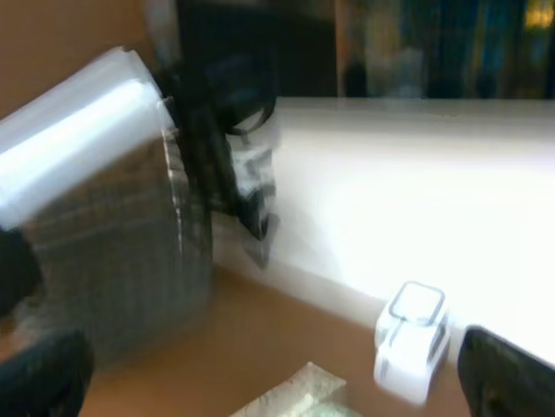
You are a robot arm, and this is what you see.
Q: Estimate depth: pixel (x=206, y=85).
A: I'd estimate 398 mm.
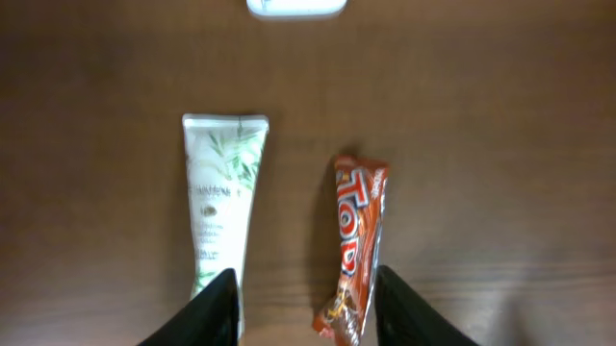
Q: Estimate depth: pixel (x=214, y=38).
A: I'd estimate 295 mm.
